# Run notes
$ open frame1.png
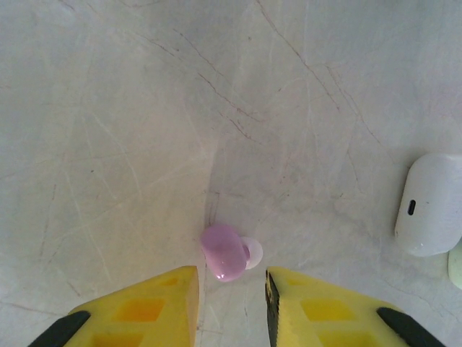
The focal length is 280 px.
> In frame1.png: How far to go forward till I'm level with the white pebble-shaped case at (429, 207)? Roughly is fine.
2 inches
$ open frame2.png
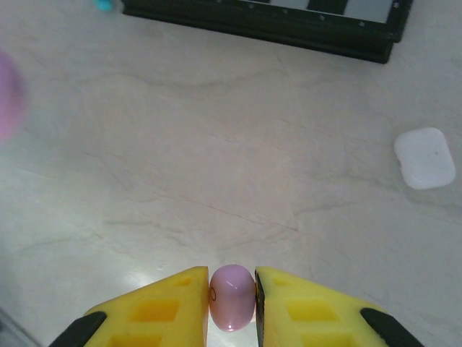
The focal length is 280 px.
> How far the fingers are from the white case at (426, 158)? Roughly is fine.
10 inches
